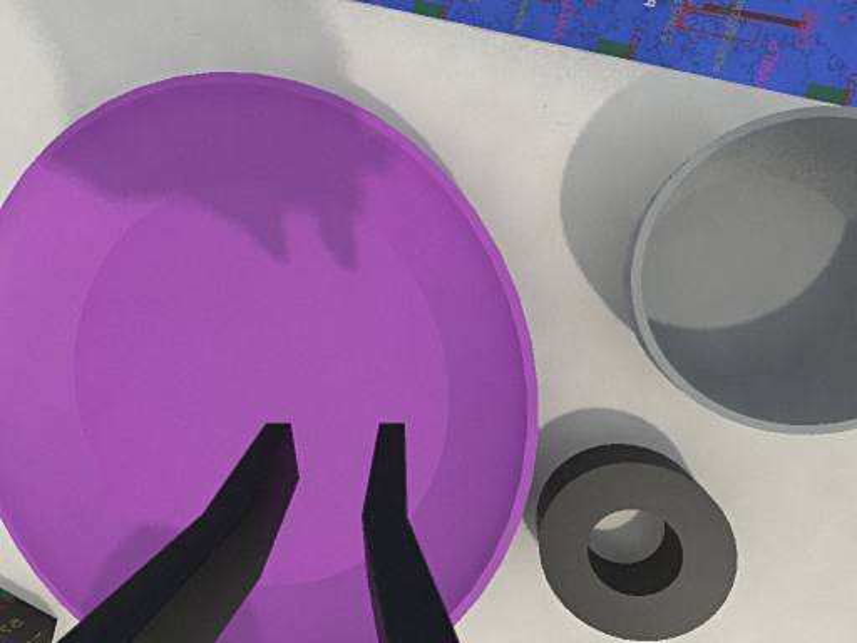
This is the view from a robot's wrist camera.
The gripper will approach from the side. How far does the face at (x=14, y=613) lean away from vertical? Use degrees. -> 0 deg
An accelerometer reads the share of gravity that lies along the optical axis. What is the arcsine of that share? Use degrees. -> 79 deg
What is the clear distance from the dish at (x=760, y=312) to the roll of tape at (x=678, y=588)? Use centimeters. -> 2.7cm
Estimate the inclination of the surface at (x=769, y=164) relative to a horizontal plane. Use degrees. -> 64 deg
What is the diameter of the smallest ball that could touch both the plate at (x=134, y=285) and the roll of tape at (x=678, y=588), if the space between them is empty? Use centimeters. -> 1.0cm
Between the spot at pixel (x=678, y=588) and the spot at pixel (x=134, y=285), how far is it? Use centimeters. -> 25.4cm
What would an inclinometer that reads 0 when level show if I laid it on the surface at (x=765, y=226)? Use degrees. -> 0 deg
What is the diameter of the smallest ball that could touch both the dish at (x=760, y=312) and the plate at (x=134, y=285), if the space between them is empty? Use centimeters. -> 3.2cm
